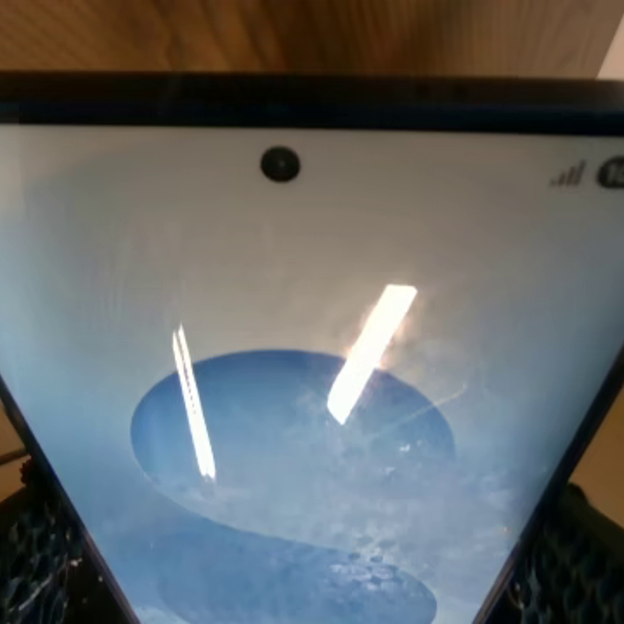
1. Next target the phone at 305,286: what gripper-frame move gets the fingertips there?
A. 2 mm to the right, 48 mm up, 16 mm back
B. 2 mm to the right, 48 mm down, 16 mm back
A. 2 mm to the right, 48 mm up, 16 mm back
